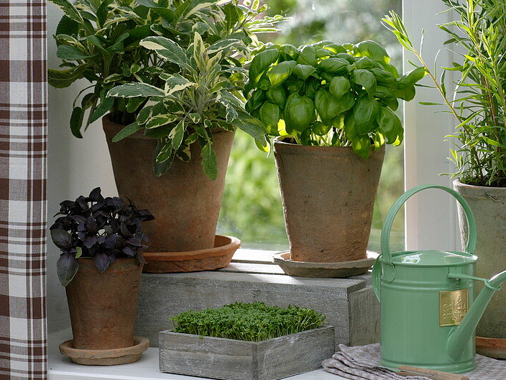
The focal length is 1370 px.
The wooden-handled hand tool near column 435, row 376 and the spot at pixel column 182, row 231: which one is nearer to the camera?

The wooden-handled hand tool near column 435, row 376

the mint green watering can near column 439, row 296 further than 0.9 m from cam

Yes

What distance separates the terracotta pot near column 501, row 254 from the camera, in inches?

68.3 in

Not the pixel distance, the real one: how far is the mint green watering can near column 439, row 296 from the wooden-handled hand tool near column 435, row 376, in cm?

9.8 cm

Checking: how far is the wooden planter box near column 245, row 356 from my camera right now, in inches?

64.8 in

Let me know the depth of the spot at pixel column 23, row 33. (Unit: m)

1.730 m

